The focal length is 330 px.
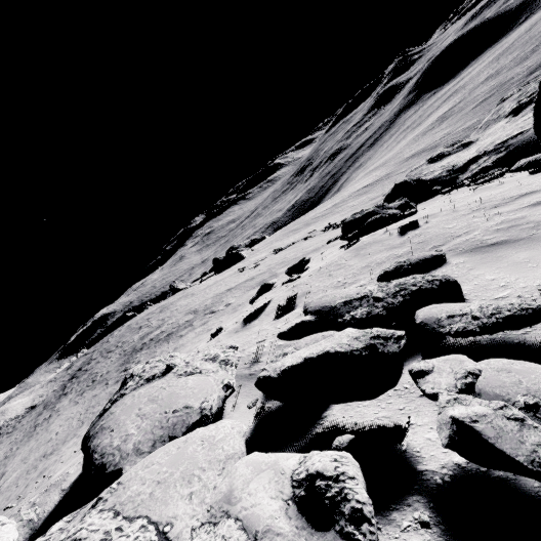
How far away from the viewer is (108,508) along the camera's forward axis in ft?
6.33

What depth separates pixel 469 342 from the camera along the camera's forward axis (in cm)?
328

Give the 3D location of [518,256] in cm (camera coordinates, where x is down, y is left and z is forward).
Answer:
(-18, -332, 450)

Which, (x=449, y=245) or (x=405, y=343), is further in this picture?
(x=449, y=245)

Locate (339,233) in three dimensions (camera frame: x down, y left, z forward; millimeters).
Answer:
(-2766, -5116, 24708)

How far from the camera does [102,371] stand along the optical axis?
2905cm

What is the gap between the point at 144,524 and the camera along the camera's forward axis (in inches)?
67.6

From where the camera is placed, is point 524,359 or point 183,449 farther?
point 524,359

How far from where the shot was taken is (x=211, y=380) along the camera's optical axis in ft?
11.6

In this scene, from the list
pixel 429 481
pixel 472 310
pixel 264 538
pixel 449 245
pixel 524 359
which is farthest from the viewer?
pixel 449 245

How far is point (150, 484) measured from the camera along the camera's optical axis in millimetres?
2014

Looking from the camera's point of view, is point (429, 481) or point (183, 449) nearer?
point (429, 481)

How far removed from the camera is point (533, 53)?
58.2 m

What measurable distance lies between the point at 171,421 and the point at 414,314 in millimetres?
3151

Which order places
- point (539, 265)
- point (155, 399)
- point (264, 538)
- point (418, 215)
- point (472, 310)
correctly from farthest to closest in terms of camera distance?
point (418, 215) → point (539, 265) → point (155, 399) → point (472, 310) → point (264, 538)

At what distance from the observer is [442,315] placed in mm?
3274

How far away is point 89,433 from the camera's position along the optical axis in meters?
3.59

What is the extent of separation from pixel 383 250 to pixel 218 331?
207 inches

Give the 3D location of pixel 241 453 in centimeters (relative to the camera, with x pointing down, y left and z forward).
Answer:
(130, 21, 229)

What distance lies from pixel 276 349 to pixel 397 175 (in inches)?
1919

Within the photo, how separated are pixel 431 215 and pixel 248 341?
19.7 ft

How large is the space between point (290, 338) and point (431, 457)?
2423mm

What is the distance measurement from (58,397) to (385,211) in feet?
136
